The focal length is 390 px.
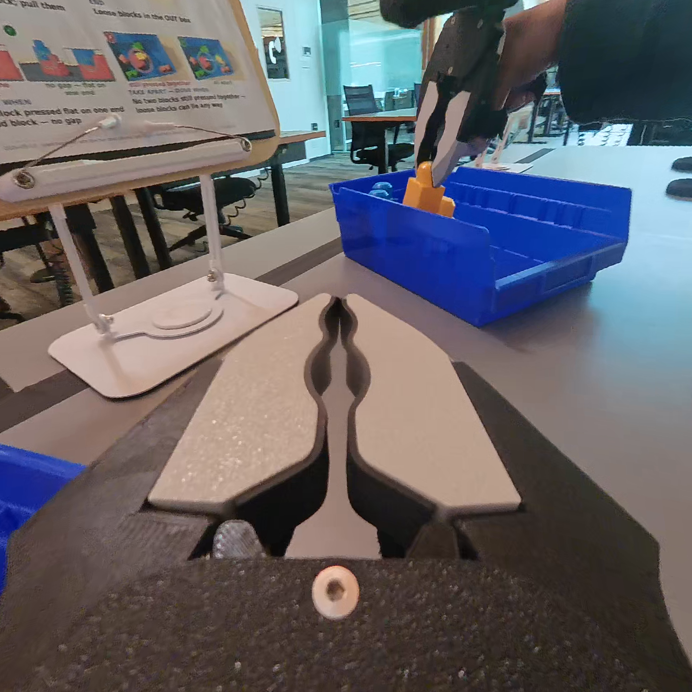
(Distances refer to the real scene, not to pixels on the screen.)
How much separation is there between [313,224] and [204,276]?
26.7 centimetres

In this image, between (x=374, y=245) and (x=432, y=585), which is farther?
(x=374, y=245)

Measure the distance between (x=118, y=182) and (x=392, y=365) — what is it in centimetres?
32.0

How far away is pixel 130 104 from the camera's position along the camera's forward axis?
311 mm

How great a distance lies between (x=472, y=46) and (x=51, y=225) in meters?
1.53

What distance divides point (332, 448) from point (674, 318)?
0.36 meters

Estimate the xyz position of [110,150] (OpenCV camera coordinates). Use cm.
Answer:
(-19.0, -15.9, 30.1)

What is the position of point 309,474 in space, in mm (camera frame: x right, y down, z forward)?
(-7, 23, 70)

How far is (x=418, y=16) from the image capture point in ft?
0.99

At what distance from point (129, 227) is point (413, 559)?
2144mm

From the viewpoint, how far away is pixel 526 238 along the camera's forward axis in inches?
19.92

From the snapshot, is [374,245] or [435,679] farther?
[374,245]

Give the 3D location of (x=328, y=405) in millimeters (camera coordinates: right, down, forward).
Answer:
(-14, 45, 301)

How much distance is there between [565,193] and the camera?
1.493ft

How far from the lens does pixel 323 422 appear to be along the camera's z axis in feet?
0.26

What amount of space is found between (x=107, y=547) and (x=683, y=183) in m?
1.12

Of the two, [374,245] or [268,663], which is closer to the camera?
[268,663]

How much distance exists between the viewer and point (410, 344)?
3.99 inches

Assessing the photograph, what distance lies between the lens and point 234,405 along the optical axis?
0.270 ft

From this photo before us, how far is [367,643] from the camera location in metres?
0.05

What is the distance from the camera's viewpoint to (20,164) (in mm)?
262
